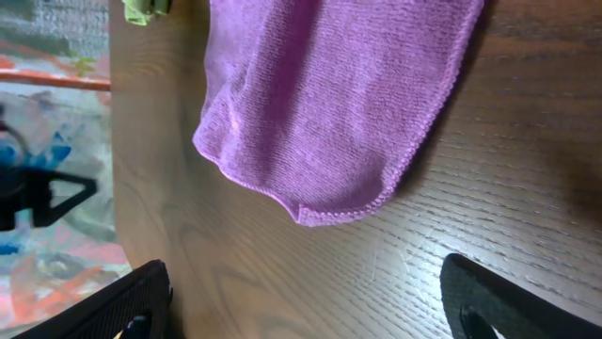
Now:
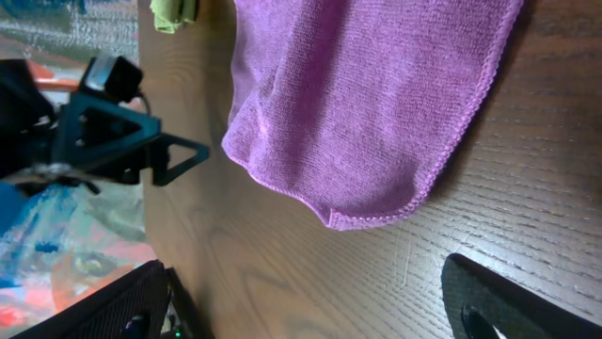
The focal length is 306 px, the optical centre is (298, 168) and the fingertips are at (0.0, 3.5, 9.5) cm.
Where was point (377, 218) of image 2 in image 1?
[345, 214]
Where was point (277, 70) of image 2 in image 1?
[249, 64]
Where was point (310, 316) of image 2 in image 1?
[282, 314]
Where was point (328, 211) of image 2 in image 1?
[298, 207]
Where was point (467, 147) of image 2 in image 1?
[432, 144]
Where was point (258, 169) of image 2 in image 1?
[229, 166]
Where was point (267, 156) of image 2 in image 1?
[238, 152]
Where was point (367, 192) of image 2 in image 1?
[337, 189]
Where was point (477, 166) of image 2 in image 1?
[441, 162]
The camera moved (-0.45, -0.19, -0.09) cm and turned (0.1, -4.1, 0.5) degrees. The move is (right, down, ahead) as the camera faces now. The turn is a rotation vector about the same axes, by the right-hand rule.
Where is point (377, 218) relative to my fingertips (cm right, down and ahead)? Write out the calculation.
Match in image 1: (345, 214)
Lens distortion: small
With the camera's turn undone = (345, 214) rotated by (-0.1, 4.1, -0.5) degrees = (368, 215)
Parallax in x = 368 - 377 = -9 px, too small to triangulate
Depth by eye ~ 14.1 cm
Right of the camera = (x - centre x) * depth / focal length = (377 - 298) * 14.1 / 306 = 3.6 cm
Down from the camera = (y - centre y) * depth / focal length = (218 - 168) * 14.1 / 306 = 2.3 cm
Offset = (right, down, depth) - fingertips = (3.6, 2.3, 14.1) - (0.0, 3.5, 9.5) = (3.6, -1.2, 4.6) cm
Between the fingers? no
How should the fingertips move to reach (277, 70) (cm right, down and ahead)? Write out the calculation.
Match in image 1: (249, 64)
Lens distortion: small
With the camera's turn undone = (249, 64) rotated by (-0.1, 4.1, -0.5) degrees = (270, 66)
Parallax in x = 270 - 277 = -7 px, too small to triangulate
Depth by eye ~ 19.7 cm
Right of the camera = (x - centre x) * depth / focal length = (277 - 298) * 19.7 / 306 = -1.4 cm
Down from the camera = (y - centre y) * depth / focal length = (70 - 168) * 19.7 / 306 = -6.3 cm
Offset = (right, down, depth) - fingertips = (-1.4, -6.3, 19.7) - (0.0, 3.5, 9.5) = (-1.4, -9.8, 10.2) cm
Between the fingers? no
